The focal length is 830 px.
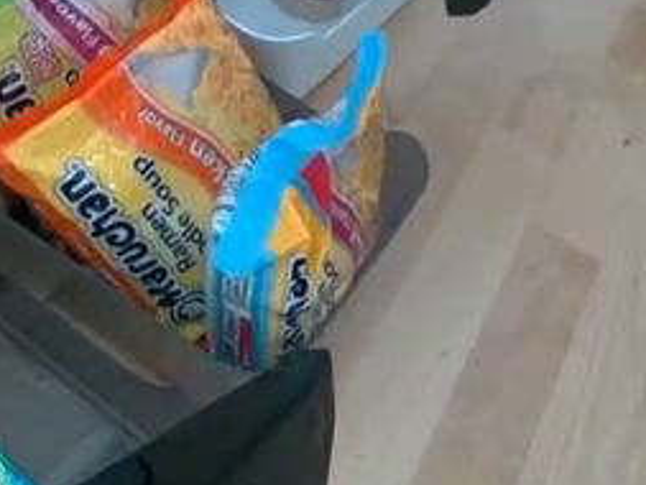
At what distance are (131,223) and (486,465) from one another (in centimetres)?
20.1

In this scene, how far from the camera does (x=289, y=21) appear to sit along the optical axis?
49.2cm

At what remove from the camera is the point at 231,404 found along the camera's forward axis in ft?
0.292

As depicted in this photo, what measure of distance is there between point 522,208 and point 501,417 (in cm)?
12.6

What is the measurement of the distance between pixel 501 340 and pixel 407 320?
0.052 m

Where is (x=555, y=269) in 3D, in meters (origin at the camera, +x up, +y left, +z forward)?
(-0.015, -0.132, 0.454)

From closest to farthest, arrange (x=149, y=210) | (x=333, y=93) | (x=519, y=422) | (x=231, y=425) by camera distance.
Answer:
(x=231, y=425) < (x=149, y=210) < (x=519, y=422) < (x=333, y=93)

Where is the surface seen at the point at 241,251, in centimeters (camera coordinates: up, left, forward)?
(-0.3, 2.7, 29.6)

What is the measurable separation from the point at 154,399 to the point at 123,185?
0.345 ft

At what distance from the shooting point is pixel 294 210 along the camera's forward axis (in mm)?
308

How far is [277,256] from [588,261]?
9.11 inches

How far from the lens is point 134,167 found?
335 millimetres

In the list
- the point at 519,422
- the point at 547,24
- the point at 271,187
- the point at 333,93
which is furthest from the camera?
the point at 547,24

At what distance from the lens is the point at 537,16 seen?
54.2 cm

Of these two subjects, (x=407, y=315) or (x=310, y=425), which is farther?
(x=407, y=315)

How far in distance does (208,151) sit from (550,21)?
295 millimetres

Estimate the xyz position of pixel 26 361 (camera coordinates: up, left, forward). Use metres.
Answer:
(-0.052, 0.128, 0.387)

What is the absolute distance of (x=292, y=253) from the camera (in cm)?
30.5

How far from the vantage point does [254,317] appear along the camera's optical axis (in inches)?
12.53

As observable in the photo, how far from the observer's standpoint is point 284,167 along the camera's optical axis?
31.0 centimetres

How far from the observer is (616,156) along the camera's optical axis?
49.9 centimetres

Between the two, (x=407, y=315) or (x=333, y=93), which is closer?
(x=407, y=315)
